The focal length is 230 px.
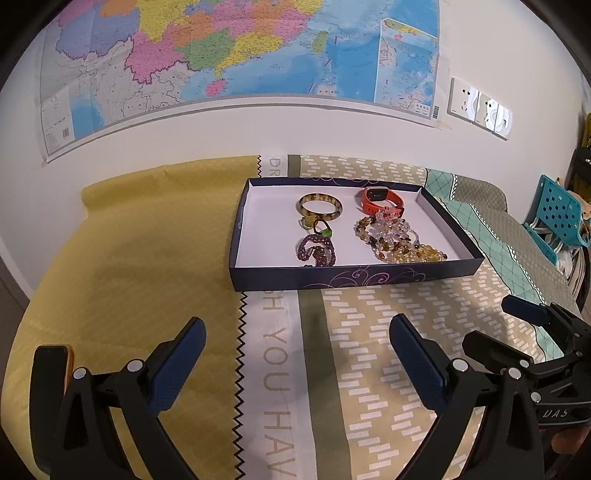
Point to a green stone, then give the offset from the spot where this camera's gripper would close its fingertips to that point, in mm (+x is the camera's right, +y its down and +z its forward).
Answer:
[321, 229], offset (32, -67, 149)

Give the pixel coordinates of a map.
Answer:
[240, 48]

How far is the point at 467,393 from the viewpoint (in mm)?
47

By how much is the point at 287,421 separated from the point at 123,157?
0.509 meters

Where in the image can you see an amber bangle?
(320, 204)

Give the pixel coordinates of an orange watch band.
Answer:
[380, 199]

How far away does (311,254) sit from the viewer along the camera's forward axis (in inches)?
9.62

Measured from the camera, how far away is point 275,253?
24.4 cm

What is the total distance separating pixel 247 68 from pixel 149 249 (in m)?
0.317

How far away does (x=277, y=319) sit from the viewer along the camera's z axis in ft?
0.612

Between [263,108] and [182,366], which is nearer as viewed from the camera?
[182,366]

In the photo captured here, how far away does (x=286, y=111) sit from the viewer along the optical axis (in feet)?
1.089

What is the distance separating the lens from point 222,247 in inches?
9.89

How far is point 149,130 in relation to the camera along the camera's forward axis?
12.19 inches

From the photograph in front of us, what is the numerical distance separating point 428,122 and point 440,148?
6.9cm

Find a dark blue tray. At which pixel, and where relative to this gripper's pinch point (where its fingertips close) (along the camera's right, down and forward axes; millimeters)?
(332, 278), offset (33, -13, 74)

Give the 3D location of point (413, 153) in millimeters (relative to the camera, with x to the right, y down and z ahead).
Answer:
(243, -211, 392)

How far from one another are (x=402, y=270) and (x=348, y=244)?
7.5cm

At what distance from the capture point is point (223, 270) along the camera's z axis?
0.740ft

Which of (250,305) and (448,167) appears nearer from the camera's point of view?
(250,305)

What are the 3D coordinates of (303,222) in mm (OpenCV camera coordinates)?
(8, -40, 278)

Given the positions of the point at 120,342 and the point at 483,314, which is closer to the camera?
the point at 120,342

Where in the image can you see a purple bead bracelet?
(316, 253)
